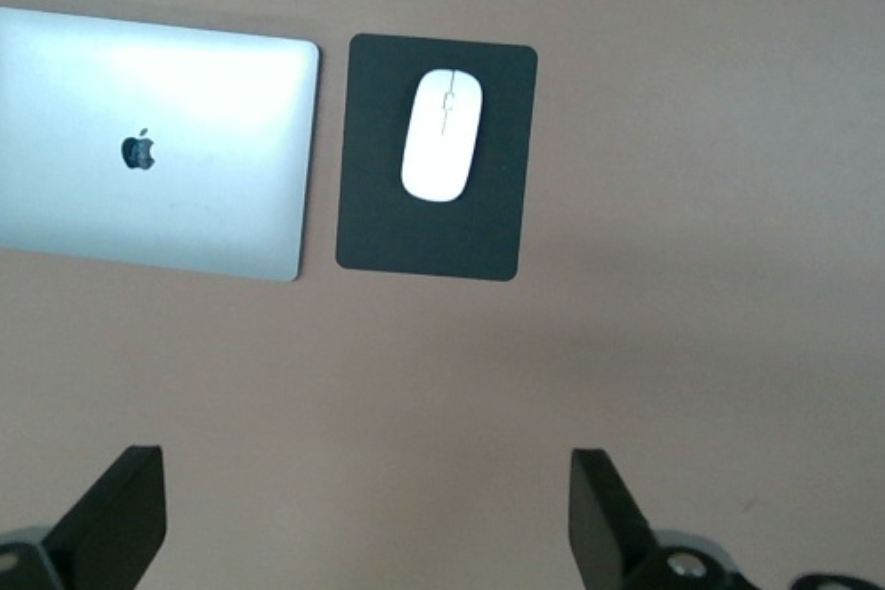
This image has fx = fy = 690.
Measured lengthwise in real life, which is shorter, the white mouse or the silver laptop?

white mouse

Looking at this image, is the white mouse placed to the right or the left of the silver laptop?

right

